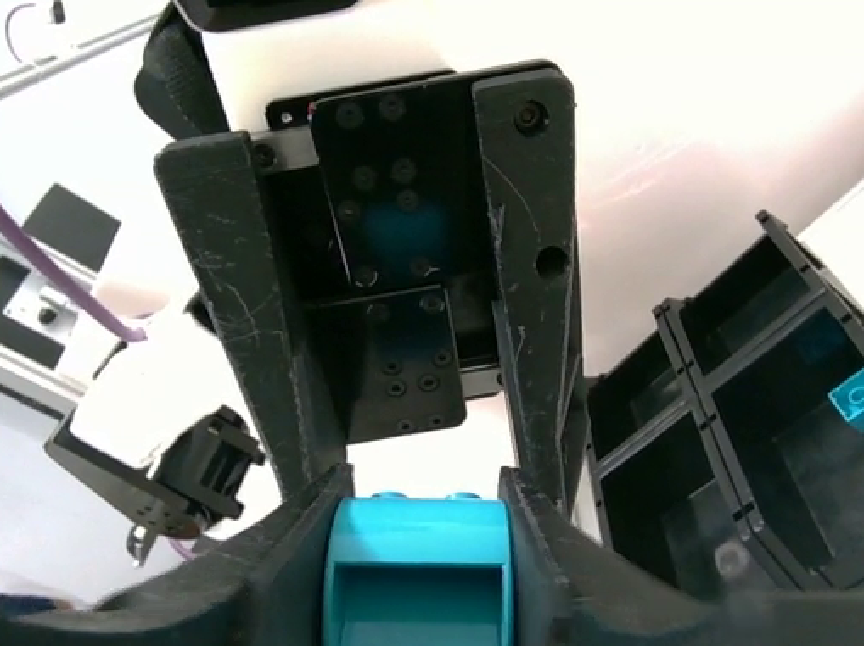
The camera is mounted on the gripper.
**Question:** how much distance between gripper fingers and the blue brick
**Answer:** 0.04 m

